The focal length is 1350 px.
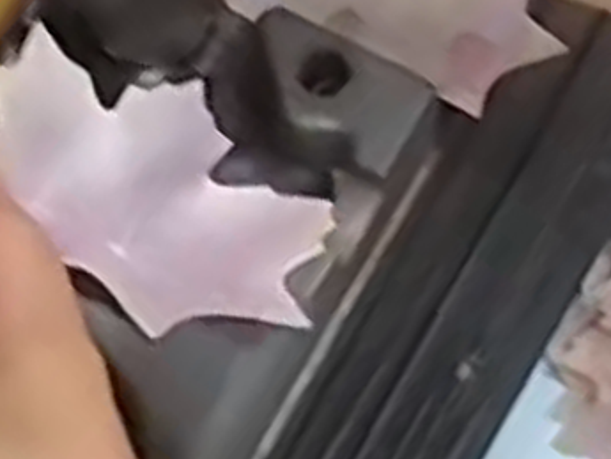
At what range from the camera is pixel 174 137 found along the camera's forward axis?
0.312 m

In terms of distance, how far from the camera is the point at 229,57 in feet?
1.120

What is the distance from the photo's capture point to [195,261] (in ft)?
0.956

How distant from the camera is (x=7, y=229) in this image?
0.259m

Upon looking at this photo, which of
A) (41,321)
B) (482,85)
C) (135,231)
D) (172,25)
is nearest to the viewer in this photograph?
(41,321)

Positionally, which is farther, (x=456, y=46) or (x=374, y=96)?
(x=456, y=46)

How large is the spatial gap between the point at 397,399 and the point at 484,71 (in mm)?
103

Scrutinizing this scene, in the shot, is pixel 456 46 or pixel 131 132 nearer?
pixel 131 132

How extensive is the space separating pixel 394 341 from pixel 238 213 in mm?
120

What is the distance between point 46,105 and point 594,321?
0.230 metres

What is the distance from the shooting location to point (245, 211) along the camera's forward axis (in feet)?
1.000

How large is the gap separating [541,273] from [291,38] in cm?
15.1

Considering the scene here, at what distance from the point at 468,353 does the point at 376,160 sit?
0.127 meters

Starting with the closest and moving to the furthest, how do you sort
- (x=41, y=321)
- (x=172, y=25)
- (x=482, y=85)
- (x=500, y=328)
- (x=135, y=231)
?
1. (x=41, y=321)
2. (x=135, y=231)
3. (x=172, y=25)
4. (x=482, y=85)
5. (x=500, y=328)

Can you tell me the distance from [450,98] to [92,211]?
5.19 inches

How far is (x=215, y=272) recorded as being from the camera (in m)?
0.291

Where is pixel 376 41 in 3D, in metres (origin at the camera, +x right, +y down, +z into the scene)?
(0.021, -0.054, 0.390)

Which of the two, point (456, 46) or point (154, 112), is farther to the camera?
point (456, 46)

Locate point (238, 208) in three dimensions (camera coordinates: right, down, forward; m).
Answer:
(-0.015, -0.005, 0.305)

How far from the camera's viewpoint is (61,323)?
24.6cm

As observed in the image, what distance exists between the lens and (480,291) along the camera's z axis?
41.7 centimetres

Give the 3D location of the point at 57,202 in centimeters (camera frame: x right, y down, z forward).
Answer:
(-5.2, -0.6, 28.9)

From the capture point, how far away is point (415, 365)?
0.411 metres
